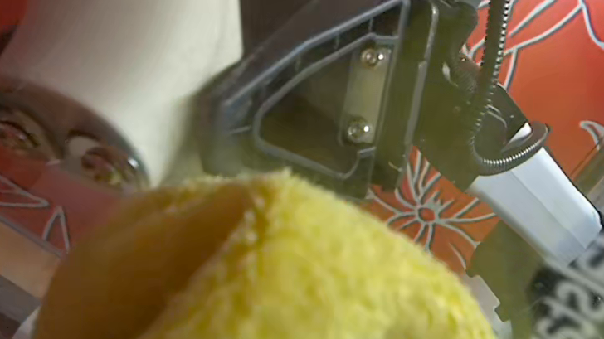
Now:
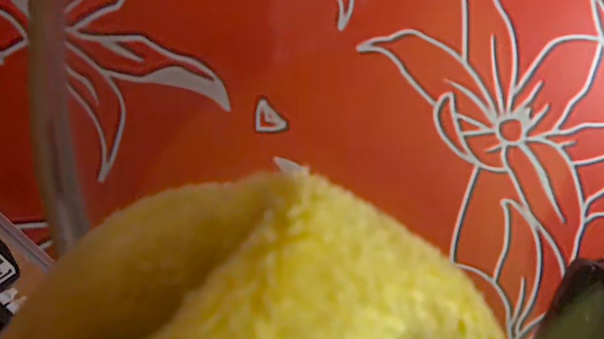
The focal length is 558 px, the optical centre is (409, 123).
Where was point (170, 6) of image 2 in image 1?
out of view
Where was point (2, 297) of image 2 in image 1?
out of view
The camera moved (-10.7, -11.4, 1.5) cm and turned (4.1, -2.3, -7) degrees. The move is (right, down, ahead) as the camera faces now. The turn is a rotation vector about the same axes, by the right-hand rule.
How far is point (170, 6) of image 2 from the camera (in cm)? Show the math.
Same point in image 1: out of view, so can't triangulate
Depth ≈ 61.6 cm
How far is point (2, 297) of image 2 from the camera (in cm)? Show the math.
Same point in image 1: out of view, so can't triangulate
Depth ≈ 49.9 cm
